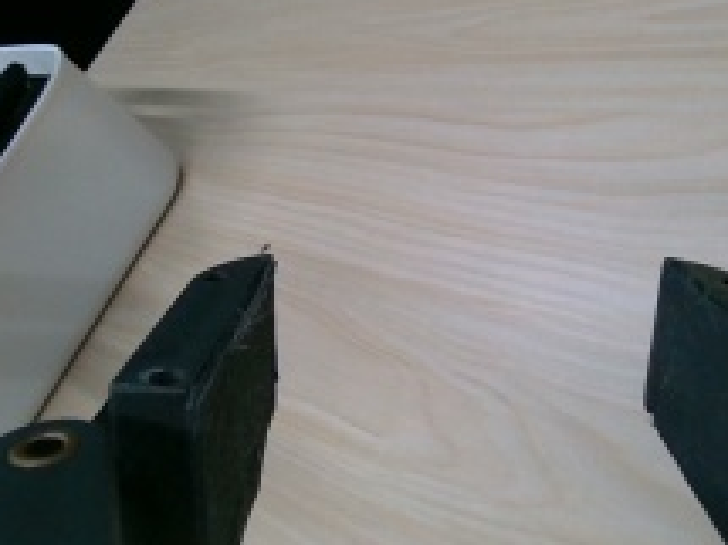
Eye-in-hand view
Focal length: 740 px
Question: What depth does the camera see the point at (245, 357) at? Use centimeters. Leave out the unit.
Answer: 8

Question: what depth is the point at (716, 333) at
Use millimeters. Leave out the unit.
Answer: 83

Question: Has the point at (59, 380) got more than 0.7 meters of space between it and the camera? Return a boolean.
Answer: False

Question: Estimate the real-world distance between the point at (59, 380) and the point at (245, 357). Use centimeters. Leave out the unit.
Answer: 36

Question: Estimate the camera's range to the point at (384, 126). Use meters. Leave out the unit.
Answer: 0.35

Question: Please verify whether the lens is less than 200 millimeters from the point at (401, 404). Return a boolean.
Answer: False

